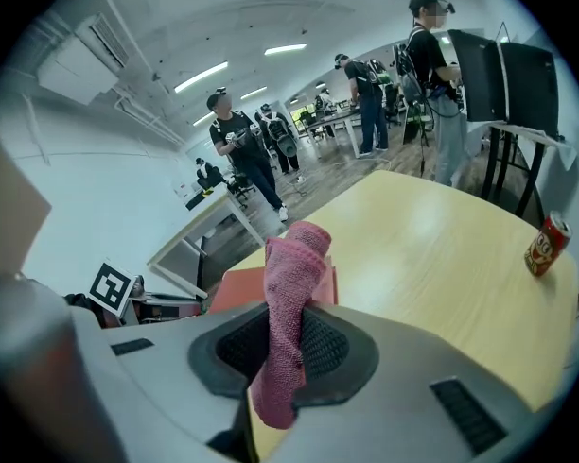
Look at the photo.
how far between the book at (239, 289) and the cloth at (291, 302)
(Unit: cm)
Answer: 22.3 cm
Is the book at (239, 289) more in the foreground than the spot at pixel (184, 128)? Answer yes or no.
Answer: yes
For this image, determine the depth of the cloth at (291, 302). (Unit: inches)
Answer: 3.5 in
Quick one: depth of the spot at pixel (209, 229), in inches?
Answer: 79.3 in
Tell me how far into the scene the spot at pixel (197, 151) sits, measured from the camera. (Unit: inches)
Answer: 171.5 in
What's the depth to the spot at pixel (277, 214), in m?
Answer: 2.008 m
